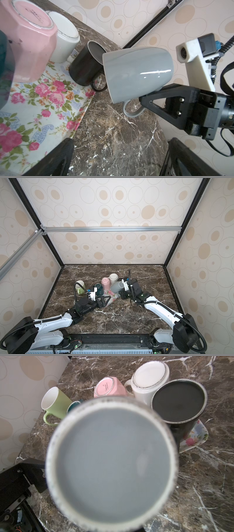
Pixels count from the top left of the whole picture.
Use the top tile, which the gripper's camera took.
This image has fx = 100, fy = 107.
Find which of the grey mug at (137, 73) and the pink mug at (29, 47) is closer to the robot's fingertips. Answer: the grey mug
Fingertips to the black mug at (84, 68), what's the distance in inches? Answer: 8.2 in
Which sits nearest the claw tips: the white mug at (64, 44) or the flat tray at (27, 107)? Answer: the flat tray
